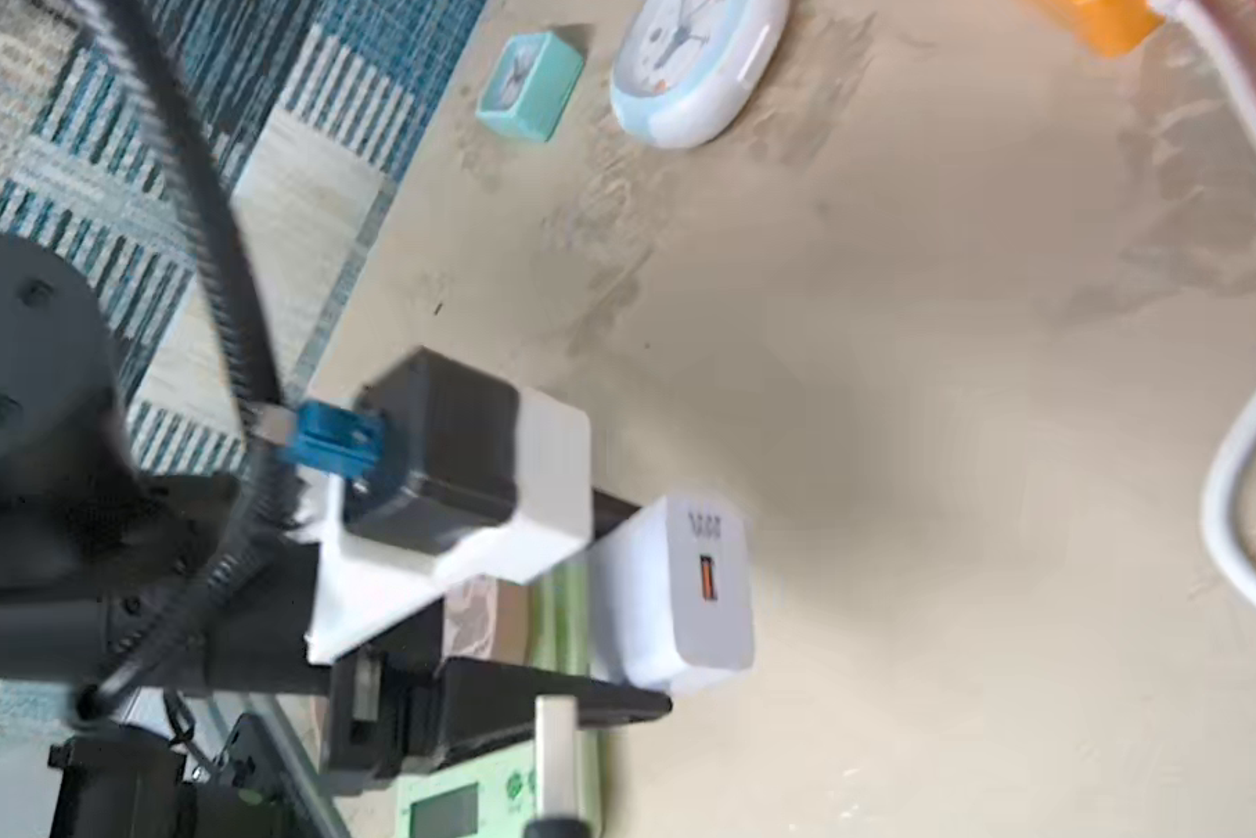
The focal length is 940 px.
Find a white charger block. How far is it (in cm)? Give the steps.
Position in the image: (672, 567)
Opposite edges: (592, 598), (750, 591)
Size in the image = √((750 − 592)² + (598 − 591)²) = 158 px
Physical size ≈ 4.8 cm
Distance = focal length × physical size / size in the image = 940 × 4.8 / 158 = 28.6 cm
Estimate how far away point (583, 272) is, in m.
0.55
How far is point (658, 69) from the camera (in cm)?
51.3
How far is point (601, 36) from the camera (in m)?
0.63
